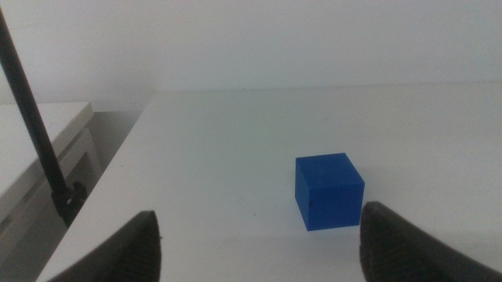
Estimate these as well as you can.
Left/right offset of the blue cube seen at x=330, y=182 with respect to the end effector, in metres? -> 0.065 metres right
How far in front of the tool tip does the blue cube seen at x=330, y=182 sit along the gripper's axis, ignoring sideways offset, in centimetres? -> about 17.4 centimetres
